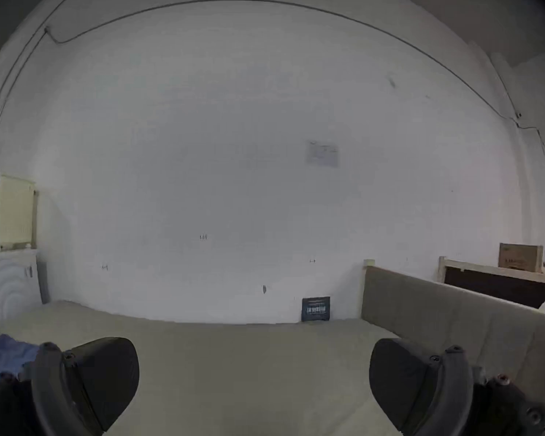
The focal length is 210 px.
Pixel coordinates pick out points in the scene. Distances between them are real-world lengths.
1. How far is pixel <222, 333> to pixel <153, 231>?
66.2cm.
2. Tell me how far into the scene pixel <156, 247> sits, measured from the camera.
101.3cm.
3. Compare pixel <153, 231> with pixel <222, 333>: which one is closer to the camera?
Pixel <222, 333>.
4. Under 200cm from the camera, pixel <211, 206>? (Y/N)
Y.
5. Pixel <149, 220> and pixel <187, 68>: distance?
106.7cm.
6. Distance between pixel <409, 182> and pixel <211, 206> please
135.0cm.
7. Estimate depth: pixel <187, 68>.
112.1cm.
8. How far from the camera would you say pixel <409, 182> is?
128.7cm.
